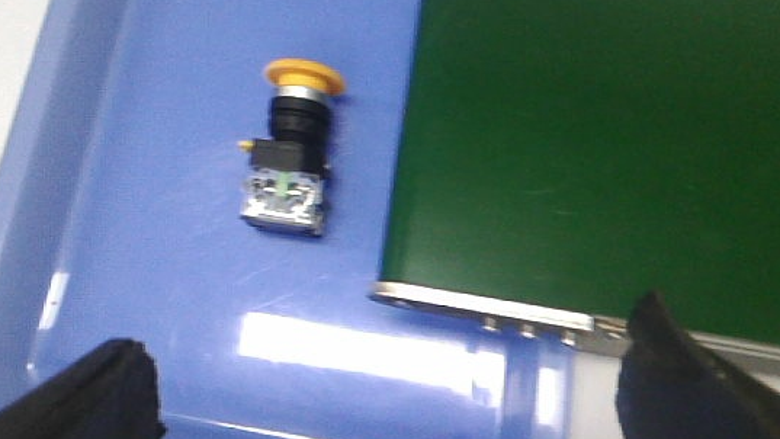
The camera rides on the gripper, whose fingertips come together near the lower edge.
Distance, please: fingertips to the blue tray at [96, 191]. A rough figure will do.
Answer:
274 mm
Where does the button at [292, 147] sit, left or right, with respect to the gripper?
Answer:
Left
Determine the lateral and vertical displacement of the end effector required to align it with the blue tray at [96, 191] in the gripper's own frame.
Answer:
Left by 137 mm, down by 37 mm
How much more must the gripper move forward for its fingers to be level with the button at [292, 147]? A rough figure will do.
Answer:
211 mm
